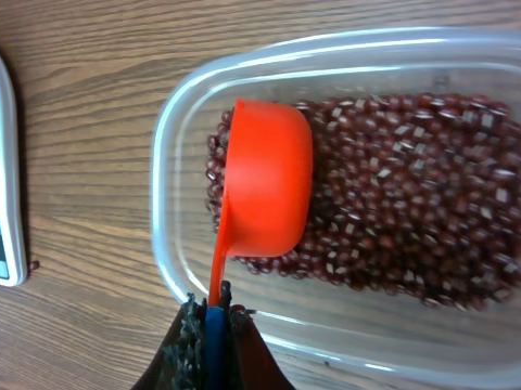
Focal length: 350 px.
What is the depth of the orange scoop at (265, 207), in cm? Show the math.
Physical size ~ 3.4 cm
Edges: (222, 202), (306, 212)
Size in the image = sqrt((306 - 222)**2 + (212 - 202)**2) = 85 px
Depth = focal length * physical size / size in the image = 350 * 3.4 / 85 = 14.0 cm
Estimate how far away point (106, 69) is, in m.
0.256
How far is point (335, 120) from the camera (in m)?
0.166
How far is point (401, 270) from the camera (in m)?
0.162
